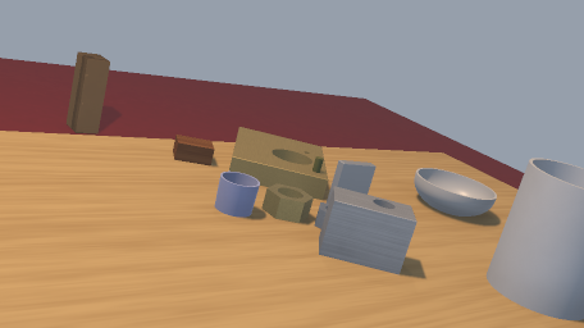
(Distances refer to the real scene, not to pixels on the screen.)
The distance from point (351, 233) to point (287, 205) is 0.079 m.
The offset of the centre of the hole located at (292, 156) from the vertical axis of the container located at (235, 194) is 0.145 m.
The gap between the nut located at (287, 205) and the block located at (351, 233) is 0.028 m.
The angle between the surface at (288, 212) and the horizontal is 90°.
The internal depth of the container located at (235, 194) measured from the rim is 0.023 m.
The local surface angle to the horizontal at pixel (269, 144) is 2°.
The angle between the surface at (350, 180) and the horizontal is 90°.
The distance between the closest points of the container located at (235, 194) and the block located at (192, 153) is 0.095 m.
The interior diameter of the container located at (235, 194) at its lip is 0.032 m.
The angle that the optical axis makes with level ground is 16°.
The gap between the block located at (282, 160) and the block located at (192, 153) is 0.019 m.
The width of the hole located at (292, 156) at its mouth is 0.045 m.
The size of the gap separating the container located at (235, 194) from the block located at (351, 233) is 0.063 m.
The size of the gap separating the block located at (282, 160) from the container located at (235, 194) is 0.066 m.
